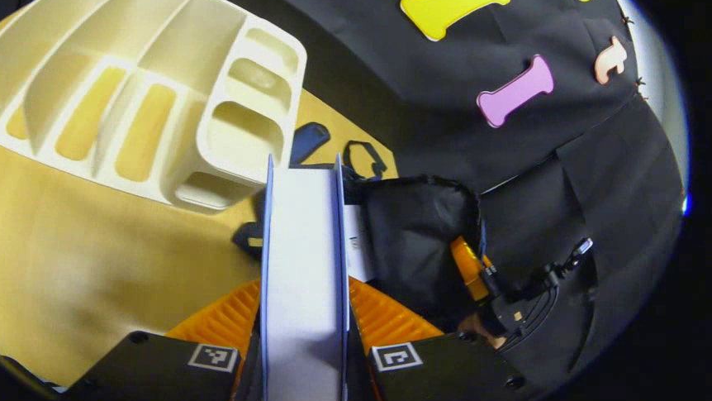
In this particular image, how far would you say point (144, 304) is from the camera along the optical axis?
0.21m

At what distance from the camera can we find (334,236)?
0.12 metres

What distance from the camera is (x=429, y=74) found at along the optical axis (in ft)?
1.81

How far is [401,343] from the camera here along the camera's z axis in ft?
0.25

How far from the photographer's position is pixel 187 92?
12.15 inches

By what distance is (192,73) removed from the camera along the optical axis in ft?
0.93

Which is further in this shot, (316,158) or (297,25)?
(316,158)

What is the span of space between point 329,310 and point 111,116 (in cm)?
38.0

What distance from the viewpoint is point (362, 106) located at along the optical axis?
65.2 cm

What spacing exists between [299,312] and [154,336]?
62 mm

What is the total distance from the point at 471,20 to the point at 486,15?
0.157ft

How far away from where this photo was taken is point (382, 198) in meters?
0.45

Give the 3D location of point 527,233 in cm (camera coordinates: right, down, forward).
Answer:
(71.3, 17.5, 90.4)

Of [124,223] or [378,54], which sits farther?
[378,54]

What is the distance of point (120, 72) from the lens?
8.62 inches

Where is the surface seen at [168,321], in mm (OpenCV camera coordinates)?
(-213, 178, 224)

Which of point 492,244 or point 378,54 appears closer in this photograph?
point 378,54

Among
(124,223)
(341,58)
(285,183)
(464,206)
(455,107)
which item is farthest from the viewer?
(455,107)

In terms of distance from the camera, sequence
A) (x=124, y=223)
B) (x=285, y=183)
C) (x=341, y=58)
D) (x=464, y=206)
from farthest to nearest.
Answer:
(x=341, y=58) > (x=464, y=206) > (x=124, y=223) > (x=285, y=183)

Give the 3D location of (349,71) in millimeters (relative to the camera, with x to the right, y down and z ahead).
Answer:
(-4, -330, 528)

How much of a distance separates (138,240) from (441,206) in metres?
0.42

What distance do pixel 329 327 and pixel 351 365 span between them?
2.5 cm

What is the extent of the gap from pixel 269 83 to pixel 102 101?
251mm
